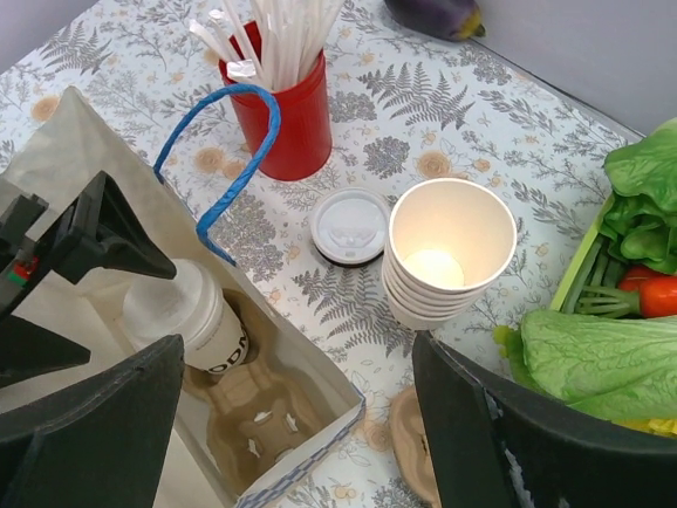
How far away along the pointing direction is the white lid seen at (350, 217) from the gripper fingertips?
31.6 centimetres.
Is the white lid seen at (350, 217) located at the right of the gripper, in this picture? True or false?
True.
